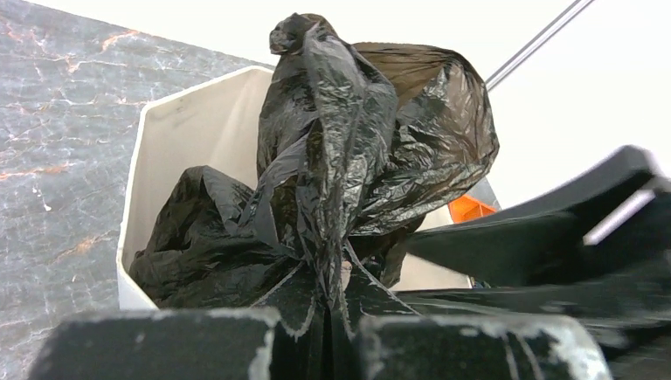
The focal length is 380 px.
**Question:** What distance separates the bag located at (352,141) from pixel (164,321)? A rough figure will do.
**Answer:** 86 mm.

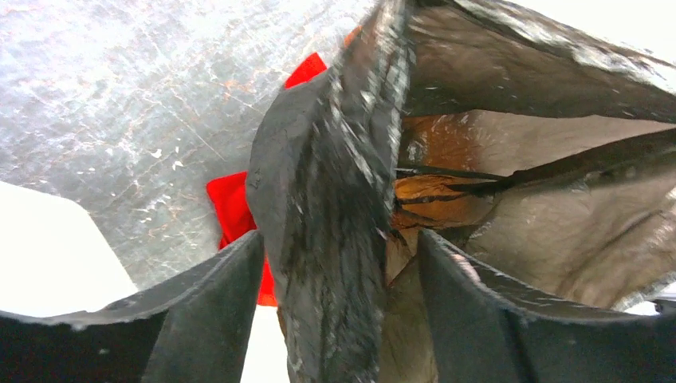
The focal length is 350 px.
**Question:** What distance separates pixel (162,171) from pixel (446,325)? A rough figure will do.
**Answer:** 383 mm.

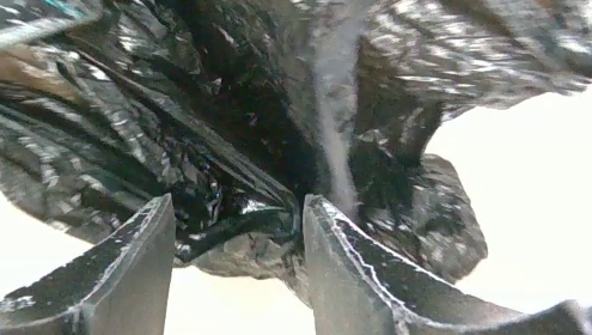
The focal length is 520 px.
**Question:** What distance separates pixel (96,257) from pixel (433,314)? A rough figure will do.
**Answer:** 61 mm.

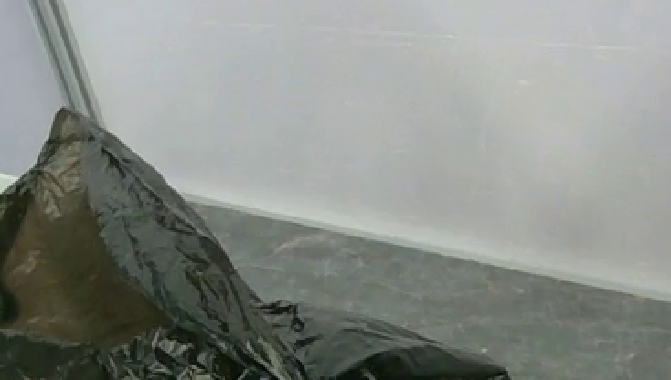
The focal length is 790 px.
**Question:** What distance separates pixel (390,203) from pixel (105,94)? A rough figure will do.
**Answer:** 427 mm.

